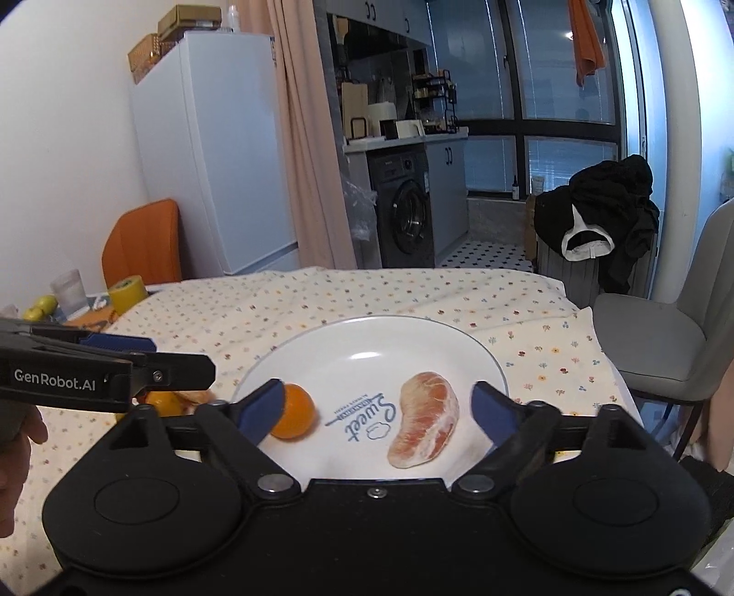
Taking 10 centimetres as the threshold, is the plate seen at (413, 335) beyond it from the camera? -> yes
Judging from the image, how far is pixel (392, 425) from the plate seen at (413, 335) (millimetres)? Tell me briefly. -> distance from pixel (392, 425) to the plate seen at (413, 335) is roughly 90 millimetres
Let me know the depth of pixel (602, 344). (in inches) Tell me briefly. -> The depth of pixel (602, 344) is 30.2 inches.
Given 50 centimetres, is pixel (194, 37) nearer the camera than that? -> no
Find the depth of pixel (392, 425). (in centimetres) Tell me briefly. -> The camera is separated from pixel (392, 425) by 25.1 centimetres.
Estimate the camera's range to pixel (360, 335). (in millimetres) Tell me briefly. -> From where the picture was taken, pixel (360, 335) is about 324 millimetres away.
